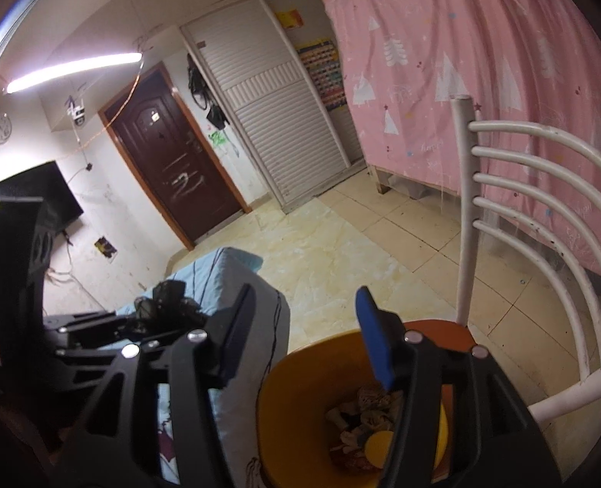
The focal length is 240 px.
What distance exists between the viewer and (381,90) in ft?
3.46

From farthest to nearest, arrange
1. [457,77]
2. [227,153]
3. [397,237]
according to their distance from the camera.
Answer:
[227,153], [397,237], [457,77]

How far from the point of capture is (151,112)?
1.88 meters

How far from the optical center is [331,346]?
298mm

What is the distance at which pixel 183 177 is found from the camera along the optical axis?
2.31 metres

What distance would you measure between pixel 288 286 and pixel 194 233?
172.1cm

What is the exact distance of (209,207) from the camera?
8.337 ft

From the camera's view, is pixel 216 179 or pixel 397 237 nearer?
pixel 397 237

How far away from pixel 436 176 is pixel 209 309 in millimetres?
1193

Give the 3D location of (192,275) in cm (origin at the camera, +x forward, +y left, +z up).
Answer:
(35.7, 17.6, -5.3)

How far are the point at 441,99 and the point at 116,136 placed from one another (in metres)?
2.86

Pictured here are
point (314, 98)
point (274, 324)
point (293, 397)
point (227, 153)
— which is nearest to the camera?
point (293, 397)

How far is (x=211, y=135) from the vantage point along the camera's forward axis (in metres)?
2.17

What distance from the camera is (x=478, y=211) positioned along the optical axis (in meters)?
0.27

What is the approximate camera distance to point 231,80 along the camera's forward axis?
1.50m

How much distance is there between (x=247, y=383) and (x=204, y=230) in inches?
104.13

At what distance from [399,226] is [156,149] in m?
2.46

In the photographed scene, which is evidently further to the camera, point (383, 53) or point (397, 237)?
point (397, 237)

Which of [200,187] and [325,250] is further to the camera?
[200,187]

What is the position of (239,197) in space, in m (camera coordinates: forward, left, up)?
(2.553, 0.684, 0.521)

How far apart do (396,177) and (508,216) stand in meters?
1.45

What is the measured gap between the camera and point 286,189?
6.773 ft

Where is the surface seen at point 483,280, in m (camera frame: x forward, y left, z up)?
(0.812, -0.812, -0.170)
